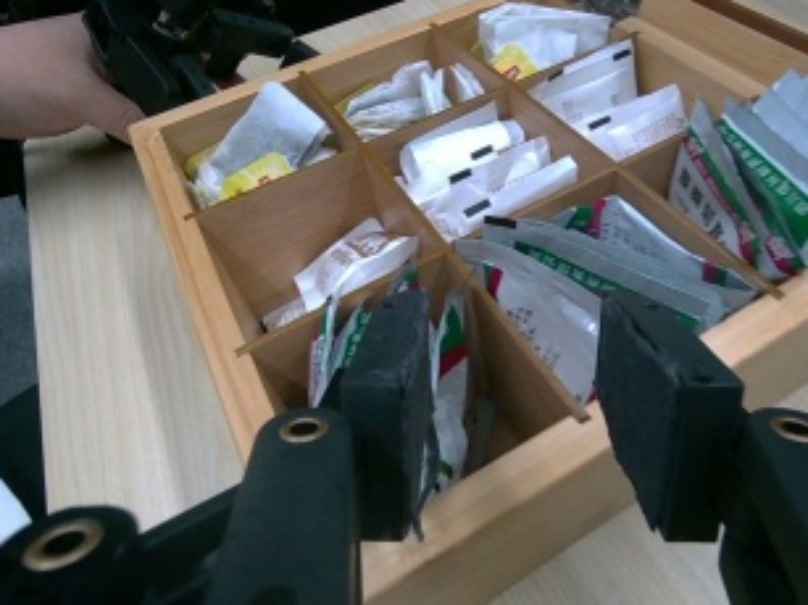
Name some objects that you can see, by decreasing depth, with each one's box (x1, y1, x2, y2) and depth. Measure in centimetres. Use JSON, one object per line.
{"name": "white paper packet", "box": [345, 60, 432, 116], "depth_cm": 27.9}
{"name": "white paper packet", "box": [450, 63, 484, 103], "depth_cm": 26.0}
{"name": "white paper packet", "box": [532, 39, 640, 124], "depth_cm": 25.6}
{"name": "white paper packet", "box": [574, 84, 687, 160], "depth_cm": 24.1}
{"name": "white paper packet", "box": [400, 103, 524, 187], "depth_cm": 24.1}
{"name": "white paper packet", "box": [263, 218, 418, 331], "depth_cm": 20.9}
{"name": "green white packet", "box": [553, 195, 758, 313], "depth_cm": 19.8}
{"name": "green white packet", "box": [669, 97, 761, 266], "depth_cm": 19.4}
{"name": "green white packet", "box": [453, 239, 600, 402], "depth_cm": 17.8}
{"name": "green white packet", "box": [482, 218, 726, 331], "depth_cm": 17.2}
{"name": "green white packet", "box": [432, 284, 468, 492], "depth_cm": 16.9}

